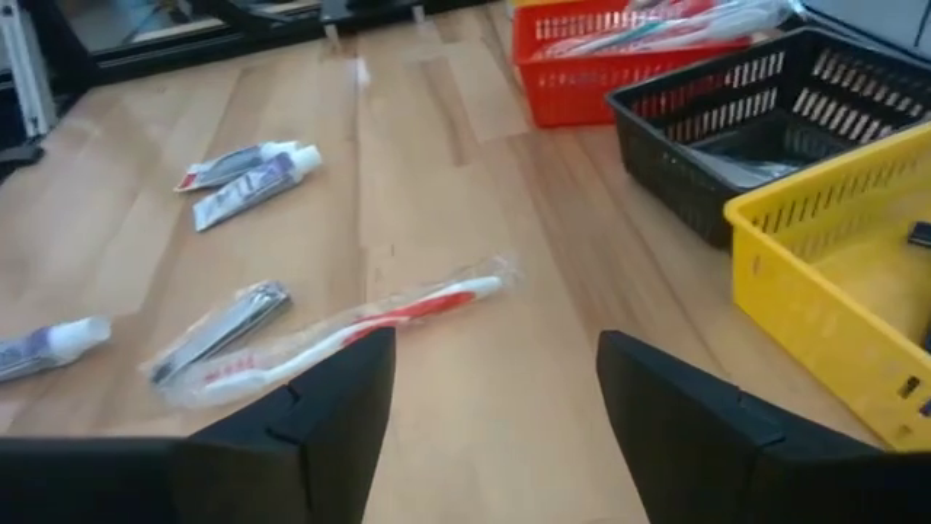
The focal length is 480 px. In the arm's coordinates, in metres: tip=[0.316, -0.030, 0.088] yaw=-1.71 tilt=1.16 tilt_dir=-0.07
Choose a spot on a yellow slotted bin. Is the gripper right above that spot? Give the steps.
Yellow slotted bin: at (796, 264)
Going straight down, the gripper lands at: (529, 502)
Error right in the image ≈ 0.105 m
Error up in the image ≈ 0.058 m
Image right, in the arm's axes = (cos(yaw), sin(yaw)) = (cos(-1.71), sin(-1.71)) = (-0.139, -0.990)
Image up, in the arm's axes = (-sin(yaw), cos(yaw)) = (0.990, -0.139)
Move = error right × image right + error up × image up = 0.105 × (-0.139, -0.990) + 0.058 × (0.990, -0.139) = (0.043, -0.112) m
Goal = tip + move = (0.316, -0.030) + (0.043, -0.112) = (0.359, -0.142) m
Distance to move = √(0.043² + (-0.112)²) = 0.120 m
Lined up (within 0.02 m)? 0.120 ≥ 0.02, so no
